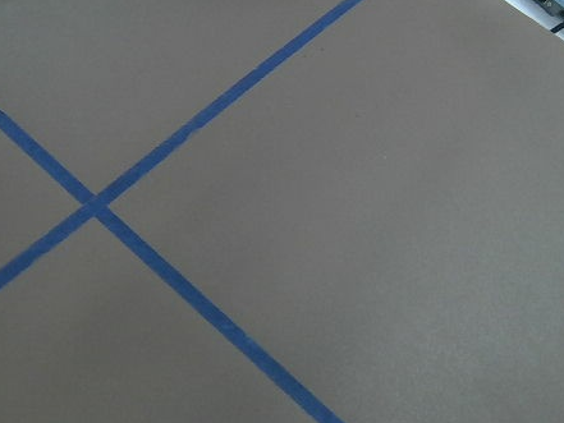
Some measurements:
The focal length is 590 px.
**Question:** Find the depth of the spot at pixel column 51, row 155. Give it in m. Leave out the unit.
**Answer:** 0.360

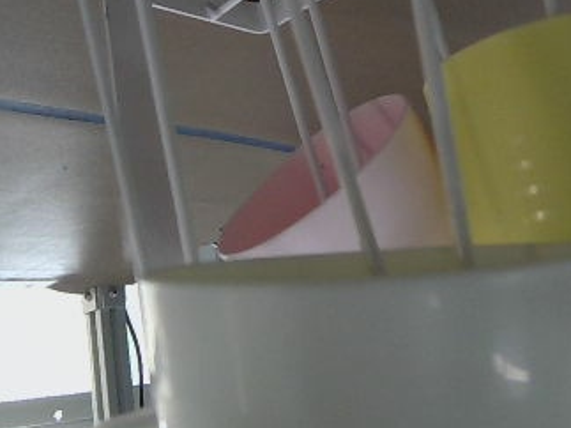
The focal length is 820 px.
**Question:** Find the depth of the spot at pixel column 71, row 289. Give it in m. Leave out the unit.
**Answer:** 0.839

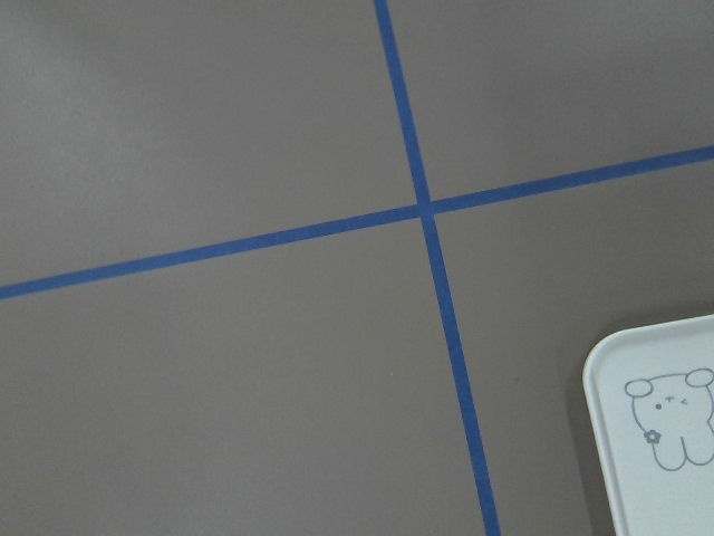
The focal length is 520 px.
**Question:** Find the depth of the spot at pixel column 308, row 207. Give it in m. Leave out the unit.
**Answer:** 0.386

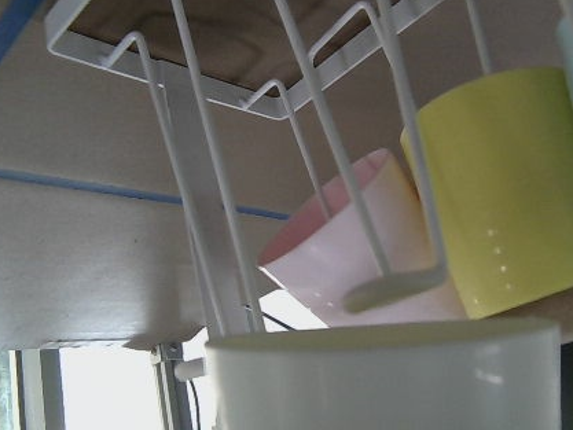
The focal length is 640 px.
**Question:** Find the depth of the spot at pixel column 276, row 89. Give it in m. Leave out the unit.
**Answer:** 0.349

